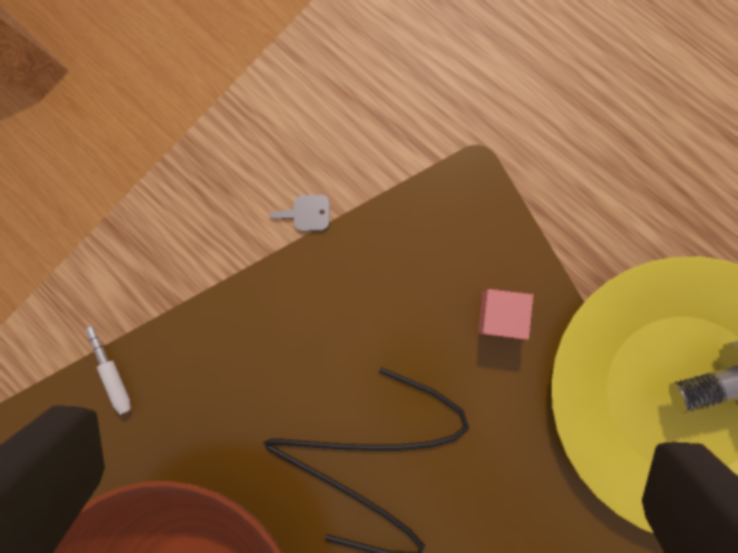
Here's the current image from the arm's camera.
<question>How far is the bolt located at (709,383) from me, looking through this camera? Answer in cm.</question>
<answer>32.3cm.</answer>
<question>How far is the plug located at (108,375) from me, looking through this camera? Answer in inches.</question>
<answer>15.0in.</answer>
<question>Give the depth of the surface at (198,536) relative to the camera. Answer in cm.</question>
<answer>36.9cm.</answer>
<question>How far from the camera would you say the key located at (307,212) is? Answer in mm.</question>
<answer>388mm.</answer>
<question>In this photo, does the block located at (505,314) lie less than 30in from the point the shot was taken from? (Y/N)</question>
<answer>Y.</answer>
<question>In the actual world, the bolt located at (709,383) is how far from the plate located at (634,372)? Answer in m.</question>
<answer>0.044m.</answer>
